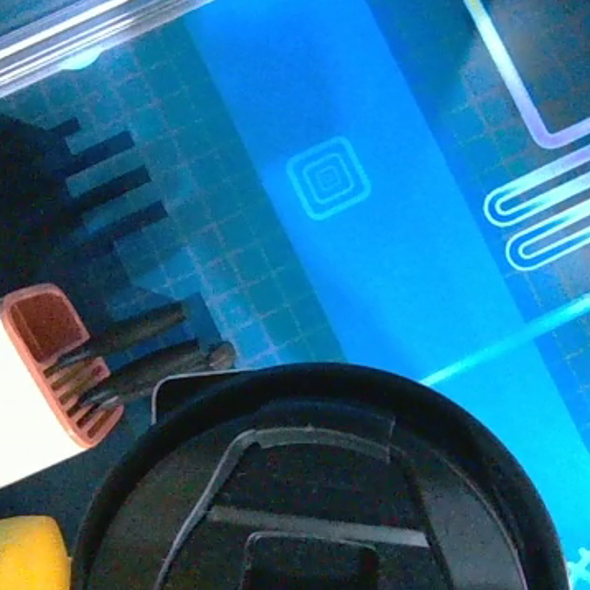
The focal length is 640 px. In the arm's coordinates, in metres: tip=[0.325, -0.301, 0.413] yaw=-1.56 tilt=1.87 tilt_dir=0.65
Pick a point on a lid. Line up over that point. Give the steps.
Lid: at (323, 559)
Going straight down, the gripper lands at: (381, 554)
Error right in the image ≈ -0.002 m
Error up in the image ≈ 0.004 m
Image right, in the arm's axes = (cos(yaw), sin(yaw)) = (cos(-1.56), sin(-1.56)) = (0.011, -1.000)
Image up, in the arm's axes = (-sin(yaw), cos(yaw)) = (1.000, 0.011)
Move = error right · image right + error up · image up = -0.002 · (0.011, -1.000) + 0.004 · (1.000, 0.011) = (0.004, 0.002) m
New position = tip + move = (0.325, -0.301) + (0.004, 0.002) = (0.329, -0.299) m
Distance to move = √(0.004² + 0.002²) = 0.004 m
Lined up already (within 0.02 m)? 0.004 < 0.02, so yes
